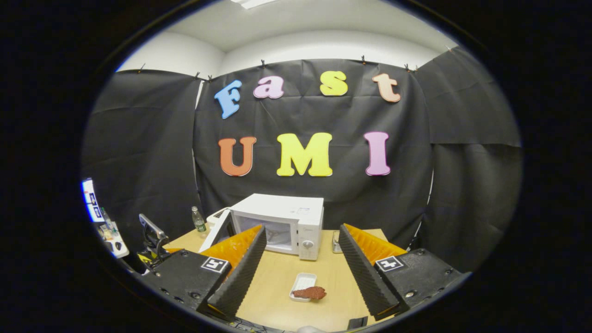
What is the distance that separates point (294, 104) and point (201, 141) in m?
0.817

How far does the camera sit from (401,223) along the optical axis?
0.830m

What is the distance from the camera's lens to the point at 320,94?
2.859ft

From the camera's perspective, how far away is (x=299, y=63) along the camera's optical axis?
847 millimetres

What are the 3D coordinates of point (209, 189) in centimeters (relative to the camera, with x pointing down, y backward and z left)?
(17.9, -106.2, 74.3)

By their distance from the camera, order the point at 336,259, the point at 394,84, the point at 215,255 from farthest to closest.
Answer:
the point at 394,84 > the point at 336,259 > the point at 215,255

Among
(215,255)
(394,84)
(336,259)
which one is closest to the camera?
(215,255)

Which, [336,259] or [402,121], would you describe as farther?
[402,121]

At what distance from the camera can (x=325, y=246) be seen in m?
0.665

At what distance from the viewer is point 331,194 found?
35.85 inches

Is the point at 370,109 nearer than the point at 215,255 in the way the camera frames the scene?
No

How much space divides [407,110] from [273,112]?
0.958 metres

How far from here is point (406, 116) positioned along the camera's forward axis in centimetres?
74.5

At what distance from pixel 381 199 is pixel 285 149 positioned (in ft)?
2.455

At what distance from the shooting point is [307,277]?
433 mm

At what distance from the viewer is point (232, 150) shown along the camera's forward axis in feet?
3.285

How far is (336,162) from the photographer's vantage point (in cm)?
90.5

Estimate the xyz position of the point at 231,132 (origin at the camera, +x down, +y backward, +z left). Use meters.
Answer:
(-0.321, -0.986, 0.494)

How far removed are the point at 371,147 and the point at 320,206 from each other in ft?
1.739

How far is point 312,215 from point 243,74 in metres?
1.258

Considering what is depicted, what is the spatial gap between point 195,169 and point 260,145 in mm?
661

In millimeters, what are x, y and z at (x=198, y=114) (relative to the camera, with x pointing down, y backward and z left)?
(-548, -976, 870)

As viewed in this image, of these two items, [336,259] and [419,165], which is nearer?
[336,259]
